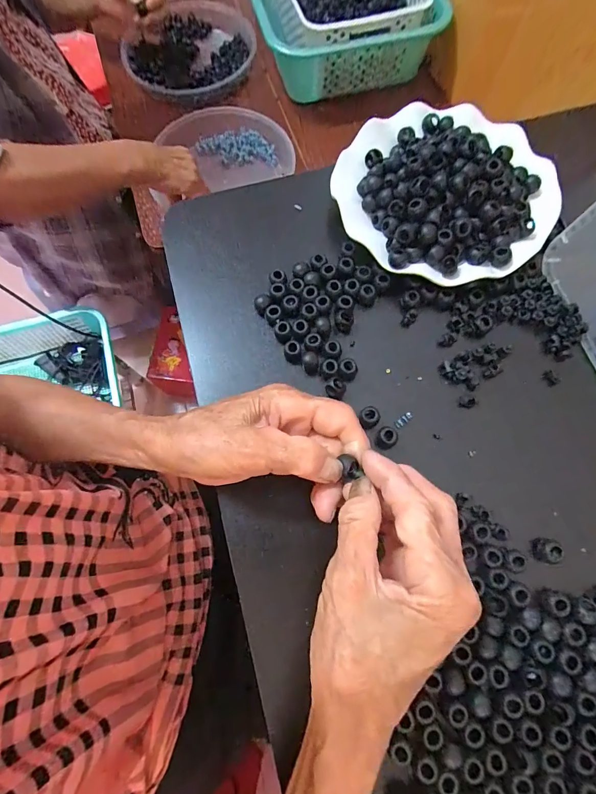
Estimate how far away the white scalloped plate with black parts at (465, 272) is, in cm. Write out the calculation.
Edge pixels: (330, 194), (561, 194)
True span ≈ 19.2 cm
Apparent span = 561 - 330 = 231 px
Focal length ≈ 380 px
Depth = focal length × true span / apparent span = 380 × 19.2 / 231 = 31.6 cm
